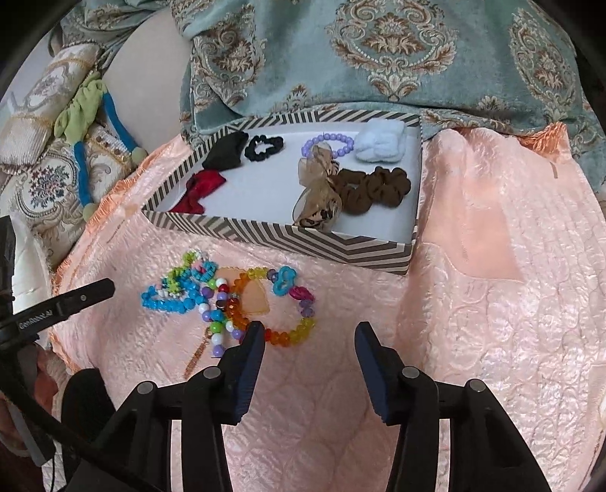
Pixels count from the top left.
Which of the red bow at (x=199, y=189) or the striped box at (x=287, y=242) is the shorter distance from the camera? striped box
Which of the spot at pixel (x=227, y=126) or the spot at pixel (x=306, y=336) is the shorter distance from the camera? spot at pixel (x=306, y=336)
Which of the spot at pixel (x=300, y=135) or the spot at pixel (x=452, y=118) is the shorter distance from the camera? spot at pixel (x=452, y=118)
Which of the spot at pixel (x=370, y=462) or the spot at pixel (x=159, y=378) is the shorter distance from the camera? spot at pixel (x=370, y=462)
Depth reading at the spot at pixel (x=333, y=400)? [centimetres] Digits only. 12.1
